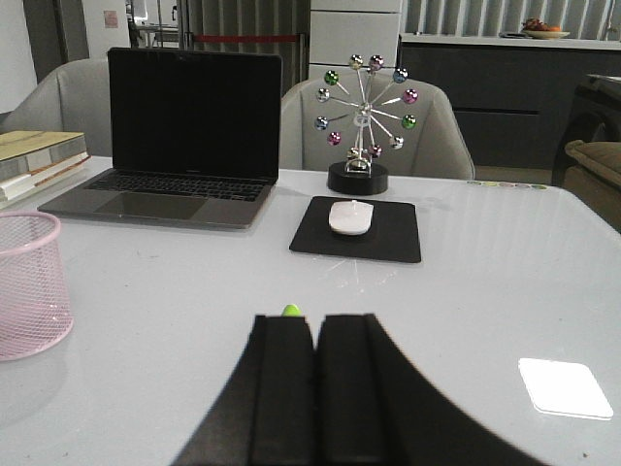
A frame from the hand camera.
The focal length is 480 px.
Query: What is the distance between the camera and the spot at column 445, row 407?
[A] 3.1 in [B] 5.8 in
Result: A
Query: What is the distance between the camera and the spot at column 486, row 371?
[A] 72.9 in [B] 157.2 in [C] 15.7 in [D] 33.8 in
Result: C
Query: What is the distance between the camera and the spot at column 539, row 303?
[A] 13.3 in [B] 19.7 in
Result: B
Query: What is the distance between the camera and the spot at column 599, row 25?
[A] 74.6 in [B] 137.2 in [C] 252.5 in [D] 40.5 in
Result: B
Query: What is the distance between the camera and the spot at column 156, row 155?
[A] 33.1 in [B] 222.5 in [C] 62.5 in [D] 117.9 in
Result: A
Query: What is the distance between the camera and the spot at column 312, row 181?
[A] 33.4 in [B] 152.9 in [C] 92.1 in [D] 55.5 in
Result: A
